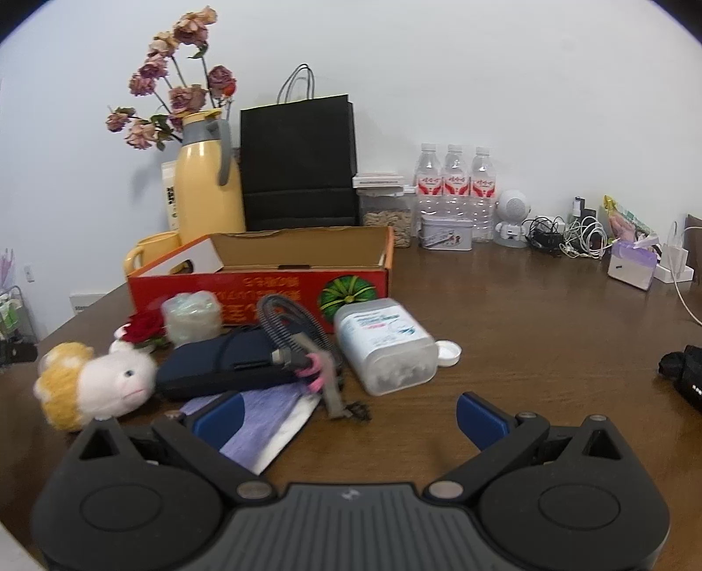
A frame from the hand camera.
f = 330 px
Prompt: what depth is the purple cloth at pixel (264, 413) at
Report lengths in inches. Answer in JSON.
Response: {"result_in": 8.2}

Prompt: What is the distance between the camera and the open red cardboard box at pixel (264, 285)? Report lengths in inches. Answer in JSON.
Response: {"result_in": 12.7}

Prompt: Checking: how far is the white cap at pixel (448, 351) from my camera right now? Report lengths in inches. Answer in JSON.
Response: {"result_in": 11.3}

Prompt: I'd like the distance from the camera to the black paper bag at pixel (298, 162). Report lengths in inches. Answer in JSON.
Response: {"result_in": 24.6}

Prompt: Is the surface at (374, 124) nearer the camera than the dark blue pouch at pixel (214, 365) is? Answer in JSON.
Response: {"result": false}

Prompt: Guess how far the surface at (83, 408) is from the lens. Report lengths in inches. Answer in JSON.
Response: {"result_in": 7.3}

Prompt: Is the surface at (170, 187) more in the foreground than the yellow-and-white plush toy at pixel (101, 387)? Answer in JSON.
Response: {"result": false}

Prompt: What's the camera depth reading for the surface at (327, 151)? Report lengths in inches. Answer in JSON.
Response: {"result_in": 23.7}

